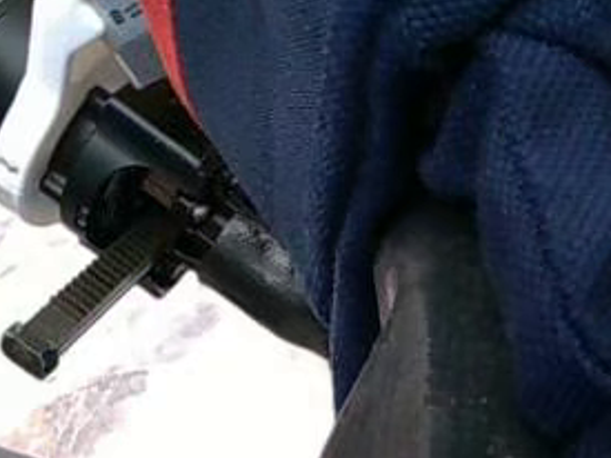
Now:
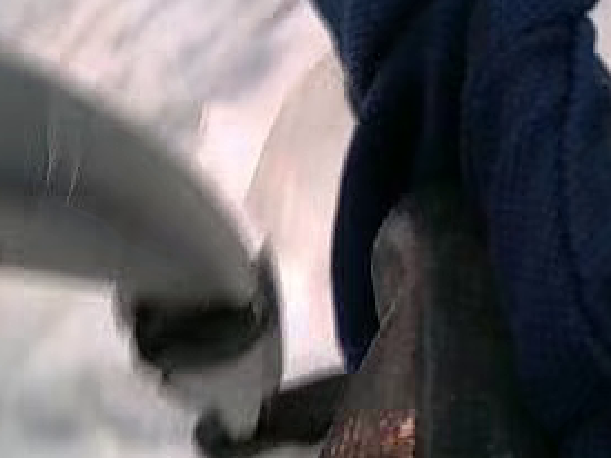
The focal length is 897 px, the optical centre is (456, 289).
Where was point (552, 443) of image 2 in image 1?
on the gripper
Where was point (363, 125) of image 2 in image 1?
on the gripper
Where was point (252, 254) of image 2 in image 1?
out of view
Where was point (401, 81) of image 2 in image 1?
on the gripper
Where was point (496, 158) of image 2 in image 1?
on the gripper
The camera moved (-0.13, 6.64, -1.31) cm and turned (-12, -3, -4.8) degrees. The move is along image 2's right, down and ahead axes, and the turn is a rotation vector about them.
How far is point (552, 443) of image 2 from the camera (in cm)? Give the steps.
In image 1: it moves with the camera, so can't triangulate
Depth ≈ 6.0 cm
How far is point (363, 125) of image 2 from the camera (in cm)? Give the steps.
In image 1: it moves with the camera, so can't triangulate
Depth ≈ 8.9 cm
